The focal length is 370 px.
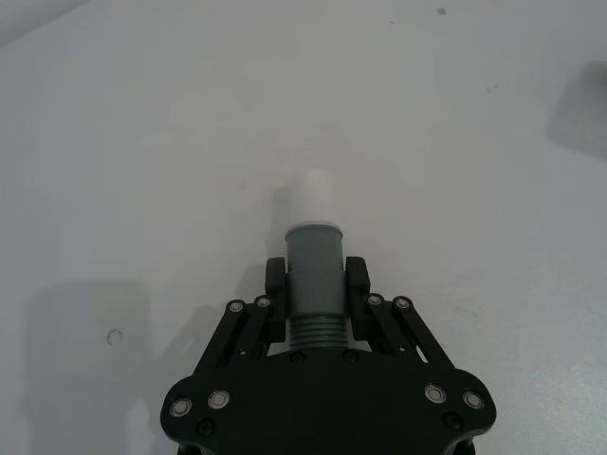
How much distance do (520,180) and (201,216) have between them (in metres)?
0.163

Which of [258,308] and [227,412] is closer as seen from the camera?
[227,412]

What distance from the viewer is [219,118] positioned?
0.704ft

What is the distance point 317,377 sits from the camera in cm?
10.1

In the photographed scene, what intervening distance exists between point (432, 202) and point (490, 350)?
70mm

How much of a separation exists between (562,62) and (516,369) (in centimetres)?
17.6

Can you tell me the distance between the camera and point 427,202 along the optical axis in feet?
0.588

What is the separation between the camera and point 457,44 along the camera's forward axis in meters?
0.215

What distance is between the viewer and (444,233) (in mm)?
174

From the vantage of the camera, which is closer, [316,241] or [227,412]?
[227,412]

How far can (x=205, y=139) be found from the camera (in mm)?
211

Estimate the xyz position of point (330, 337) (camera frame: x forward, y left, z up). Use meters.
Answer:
(0.142, -0.011, -0.041)

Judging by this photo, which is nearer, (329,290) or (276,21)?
(329,290)

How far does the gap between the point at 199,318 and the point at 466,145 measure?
0.521ft

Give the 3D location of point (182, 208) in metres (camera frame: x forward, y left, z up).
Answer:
(0.198, 0.064, 0.011)

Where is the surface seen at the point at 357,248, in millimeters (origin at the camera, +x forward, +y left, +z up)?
(175, -25, -9)

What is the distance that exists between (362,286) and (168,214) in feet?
0.365

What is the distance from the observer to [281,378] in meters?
0.101

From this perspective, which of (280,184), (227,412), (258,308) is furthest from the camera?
(280,184)

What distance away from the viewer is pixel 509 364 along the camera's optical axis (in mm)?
157

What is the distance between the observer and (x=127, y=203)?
0.660ft

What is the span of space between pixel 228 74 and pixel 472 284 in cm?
17.8

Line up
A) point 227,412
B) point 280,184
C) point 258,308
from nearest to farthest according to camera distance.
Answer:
point 227,412
point 258,308
point 280,184
